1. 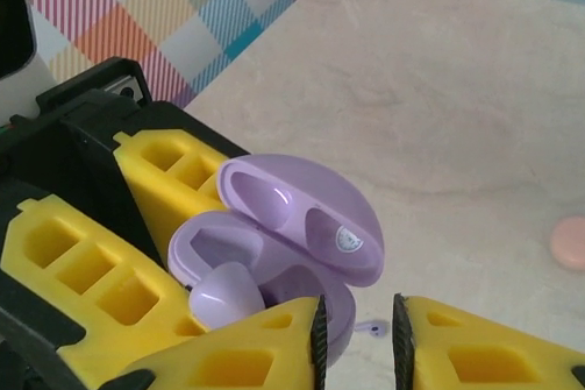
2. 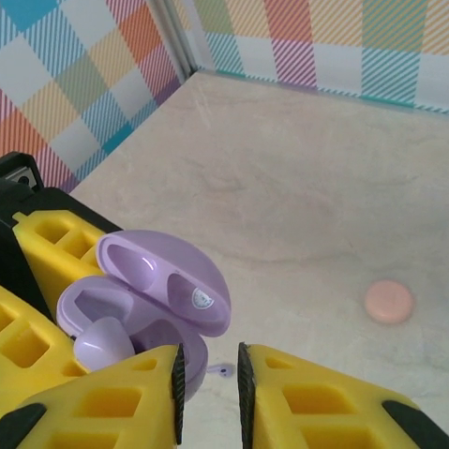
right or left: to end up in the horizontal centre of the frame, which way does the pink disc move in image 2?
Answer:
left
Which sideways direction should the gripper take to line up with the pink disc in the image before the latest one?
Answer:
right
